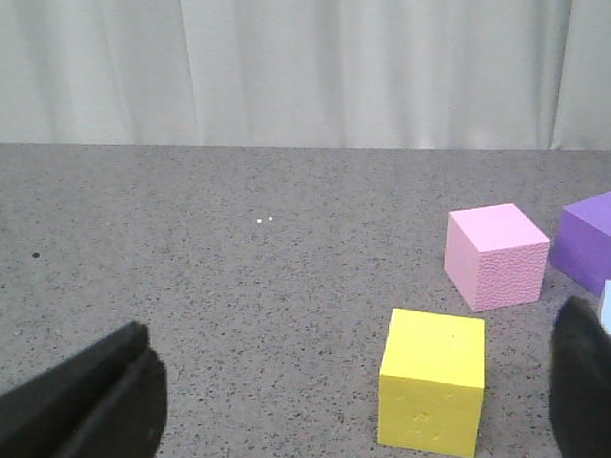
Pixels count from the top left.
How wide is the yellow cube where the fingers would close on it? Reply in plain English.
I'd put it at 5.8 centimeters.
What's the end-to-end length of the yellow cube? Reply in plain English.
About 8.2 centimeters.
